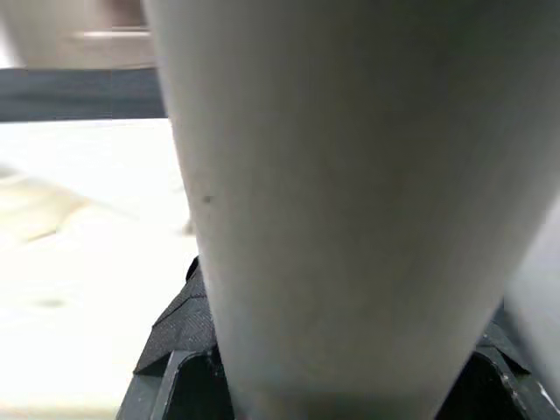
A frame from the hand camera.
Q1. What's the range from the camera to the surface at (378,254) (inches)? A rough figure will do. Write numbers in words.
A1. two inches

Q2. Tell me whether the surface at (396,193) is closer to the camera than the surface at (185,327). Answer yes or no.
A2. yes

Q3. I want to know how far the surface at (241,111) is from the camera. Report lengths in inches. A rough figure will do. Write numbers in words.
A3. two inches

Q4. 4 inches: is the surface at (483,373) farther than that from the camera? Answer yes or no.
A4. no

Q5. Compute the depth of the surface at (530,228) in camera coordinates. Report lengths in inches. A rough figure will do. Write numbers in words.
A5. two inches

